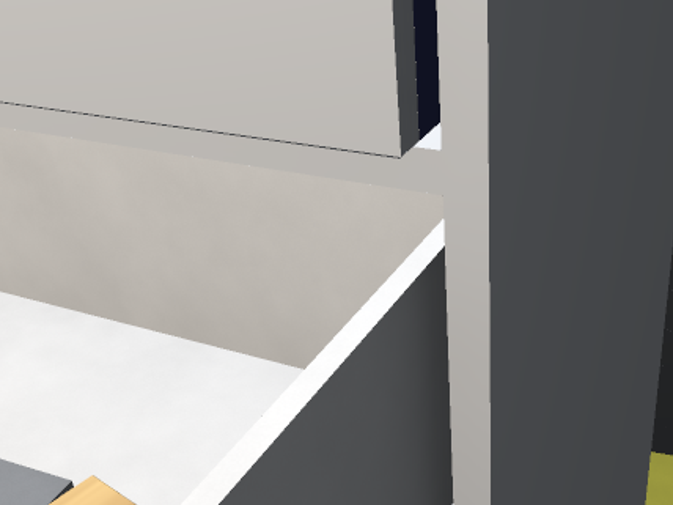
### Figure out whether the surface at (x=84, y=466) or the surface at (x=117, y=129) is nearer the camera.
surface at (x=117, y=129)

### What's farther from the viewpoint: the surface at (x=38, y=151) or the surface at (x=280, y=439)?
surface at (x=38, y=151)

### How much greater is the camera distance to the surface at (x=576, y=184) than to the surface at (x=486, y=33), in millimeters?
106

